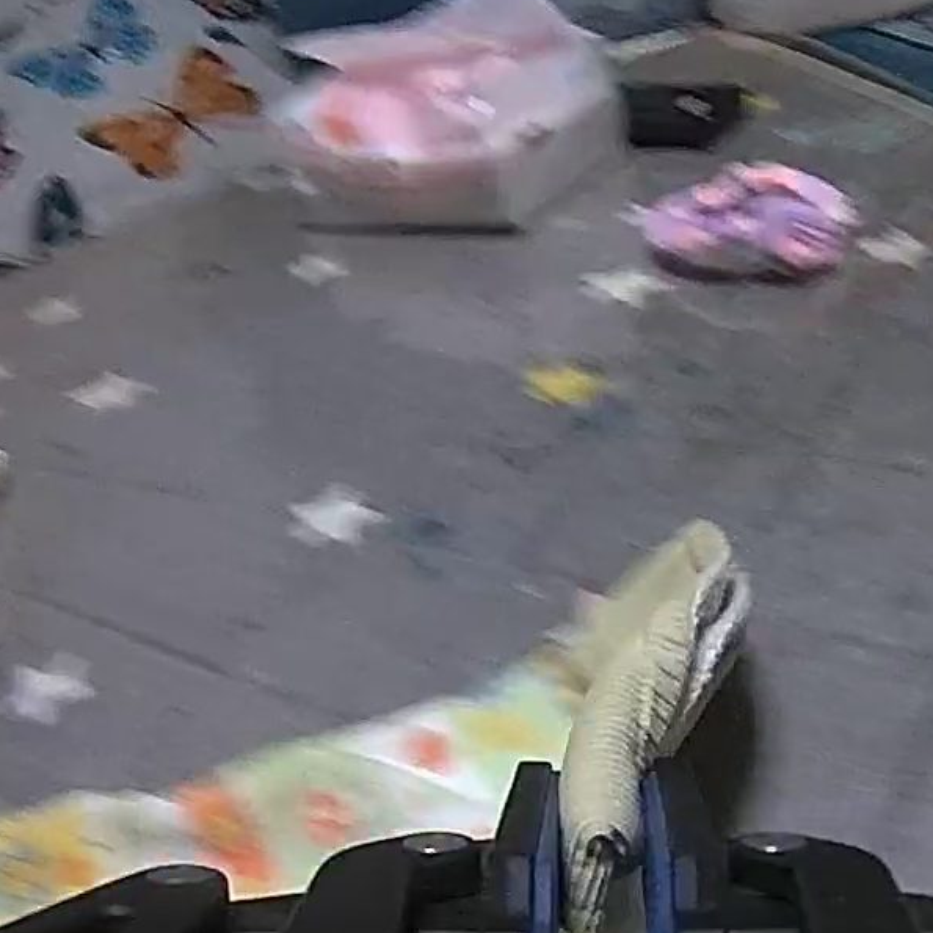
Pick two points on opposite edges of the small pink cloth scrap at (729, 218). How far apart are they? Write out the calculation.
Real span ≈ 7.3 cm
Edges: (645, 217), (858, 222)
Span in pixels = sqrt((858 - 645)^2 + (222 - 217)^2) = 213 px
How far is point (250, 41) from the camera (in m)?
1.583
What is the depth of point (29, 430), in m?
0.398
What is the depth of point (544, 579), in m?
0.262
